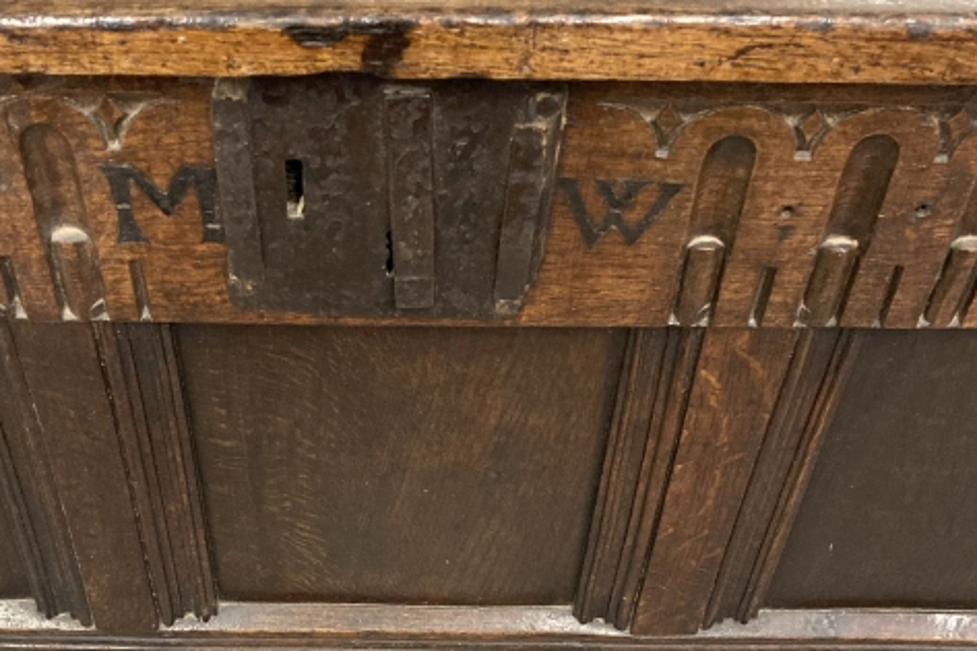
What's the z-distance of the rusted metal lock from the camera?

Approximately 1.055 metres.

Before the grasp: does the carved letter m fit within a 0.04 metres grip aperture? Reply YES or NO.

NO.

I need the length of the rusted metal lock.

Approximately 0.172 metres.

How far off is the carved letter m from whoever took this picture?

Approximately 1.073 metres.

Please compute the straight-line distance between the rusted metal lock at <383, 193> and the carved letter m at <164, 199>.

Approximately 0.119 metres.

